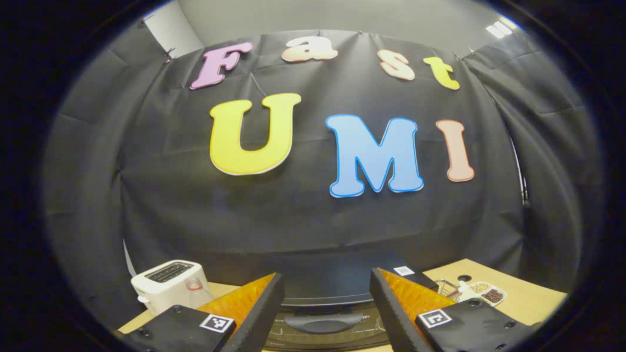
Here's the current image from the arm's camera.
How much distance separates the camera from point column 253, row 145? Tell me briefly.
63.9 centimetres.

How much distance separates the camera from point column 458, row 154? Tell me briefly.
65.0 centimetres.

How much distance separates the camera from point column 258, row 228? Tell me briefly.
59.5 centimetres.

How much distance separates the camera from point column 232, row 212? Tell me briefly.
59.5 centimetres.

